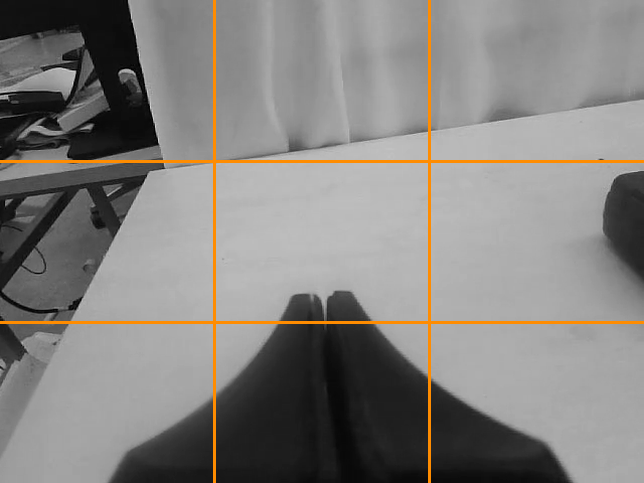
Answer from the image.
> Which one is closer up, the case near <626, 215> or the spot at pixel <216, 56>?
The case near <626, 215>.
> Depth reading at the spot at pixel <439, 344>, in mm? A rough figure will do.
Around 361 mm.
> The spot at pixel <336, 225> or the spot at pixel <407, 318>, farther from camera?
The spot at pixel <336, 225>.
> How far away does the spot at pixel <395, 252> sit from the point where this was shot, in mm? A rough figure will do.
Around 464 mm.
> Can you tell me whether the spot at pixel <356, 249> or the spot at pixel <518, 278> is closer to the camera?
The spot at pixel <518, 278>.
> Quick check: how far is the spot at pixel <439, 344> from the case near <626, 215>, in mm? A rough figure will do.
Around 181 mm.
